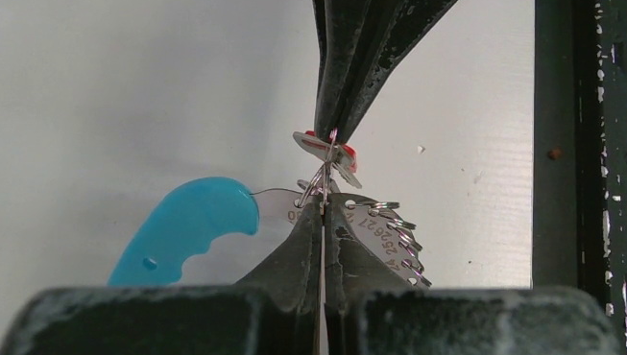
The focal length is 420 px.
Prompt: When you look at this photo, can you tell me which of the two, the spot at pixel (x=151, y=171) or the spot at pixel (x=292, y=283), is positioned farther away from the camera that took it? Tell me briefly.
Response: the spot at pixel (x=151, y=171)

Prompt: I'd like the distance from the camera to the spot at pixel (x=365, y=278). Give it in mm. Tell me briefly.
Response: Estimated at 82 mm.

Prompt: Depth difference? the spot at pixel (x=29, y=35) vs. the spot at pixel (x=382, y=190). Give it in mm. Tell me briefly.
Response: Around 57 mm, I think.

Prompt: depth from camera for the spot at pixel (x=140, y=151)
Give it in mm. Tell me briefly.
Response: The camera is 281 mm from the spot at pixel (x=140, y=151).

Prompt: Estimate the camera's range to the spot at pixel (x=604, y=250). Give it in mm. Tell me briefly.
Response: It's roughly 233 mm from the lens.

